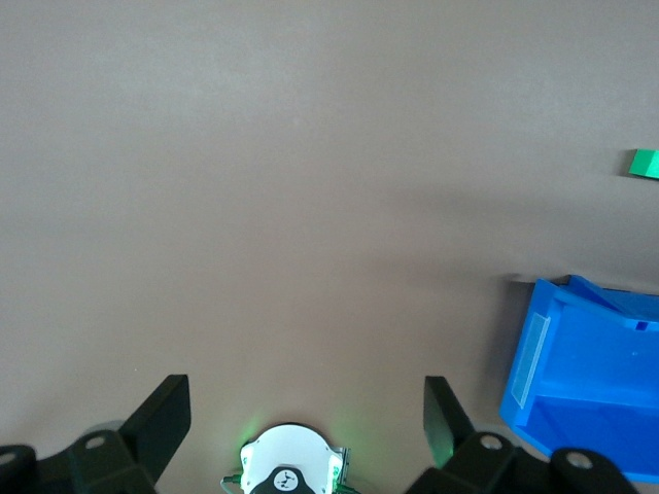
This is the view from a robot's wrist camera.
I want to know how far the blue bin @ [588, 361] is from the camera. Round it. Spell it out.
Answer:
Sixty-five centimetres.
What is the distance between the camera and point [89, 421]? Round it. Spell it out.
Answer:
Seventy-one centimetres.
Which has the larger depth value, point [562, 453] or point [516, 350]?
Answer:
Point [516, 350].
